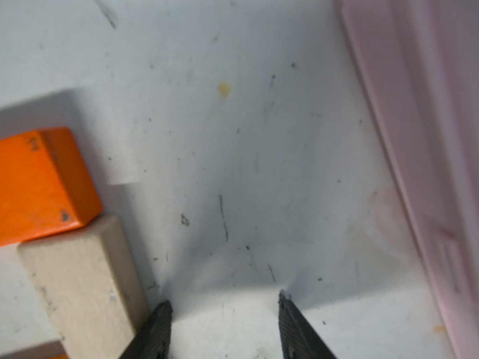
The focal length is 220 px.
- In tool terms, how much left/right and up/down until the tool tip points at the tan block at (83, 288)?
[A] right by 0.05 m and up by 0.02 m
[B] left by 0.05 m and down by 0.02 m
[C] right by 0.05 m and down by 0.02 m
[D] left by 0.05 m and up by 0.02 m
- D
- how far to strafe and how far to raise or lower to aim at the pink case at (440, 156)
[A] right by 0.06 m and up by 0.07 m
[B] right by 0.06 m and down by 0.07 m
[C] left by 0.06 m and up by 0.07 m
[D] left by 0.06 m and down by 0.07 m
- A
